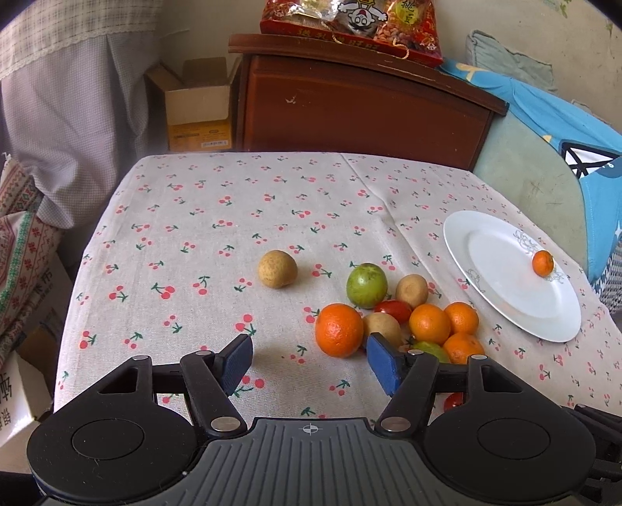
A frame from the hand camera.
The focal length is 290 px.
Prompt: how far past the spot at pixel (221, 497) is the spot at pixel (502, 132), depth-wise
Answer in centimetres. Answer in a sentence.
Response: The spot at pixel (502, 132) sits 37.7 centimetres further back.

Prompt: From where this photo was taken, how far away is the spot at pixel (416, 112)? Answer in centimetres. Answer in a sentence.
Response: The depth is 39.9 centimetres.

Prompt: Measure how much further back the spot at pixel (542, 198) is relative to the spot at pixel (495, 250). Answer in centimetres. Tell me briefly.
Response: Looks like 6.3 centimetres.

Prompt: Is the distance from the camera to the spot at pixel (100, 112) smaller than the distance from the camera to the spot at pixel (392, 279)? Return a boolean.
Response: false

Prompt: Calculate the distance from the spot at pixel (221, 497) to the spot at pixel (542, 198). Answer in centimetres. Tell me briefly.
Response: Looks like 52.8 centimetres.

